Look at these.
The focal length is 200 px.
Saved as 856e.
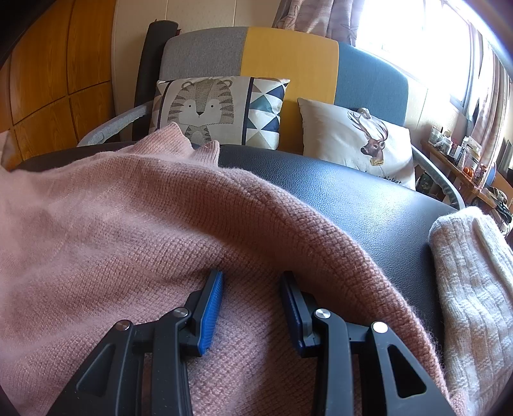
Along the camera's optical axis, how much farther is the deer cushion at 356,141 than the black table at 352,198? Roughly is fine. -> It's 13 inches farther away.
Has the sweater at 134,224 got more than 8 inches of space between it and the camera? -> nope
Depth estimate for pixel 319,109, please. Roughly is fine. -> Somewhere near 22 inches.
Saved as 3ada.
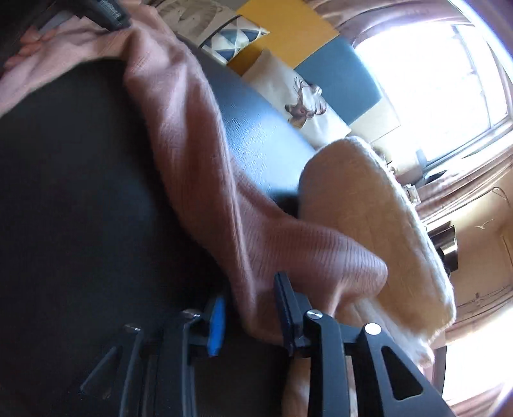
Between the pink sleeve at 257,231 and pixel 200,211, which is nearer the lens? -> It looks like pixel 200,211 is nearer.
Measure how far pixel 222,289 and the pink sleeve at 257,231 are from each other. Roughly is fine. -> ~2 inches
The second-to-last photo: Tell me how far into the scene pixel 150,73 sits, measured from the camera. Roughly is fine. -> Somewhere near 25 inches.
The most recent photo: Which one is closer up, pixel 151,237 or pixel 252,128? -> Pixel 151,237 sits closer.
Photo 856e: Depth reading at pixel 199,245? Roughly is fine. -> Maybe 5 inches.
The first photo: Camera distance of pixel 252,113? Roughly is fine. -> Roughly 23 inches from the viewpoint.
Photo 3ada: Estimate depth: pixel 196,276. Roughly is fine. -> Roughly 4 inches from the viewpoint.
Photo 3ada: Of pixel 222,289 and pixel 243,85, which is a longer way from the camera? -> Pixel 243,85, by depth.
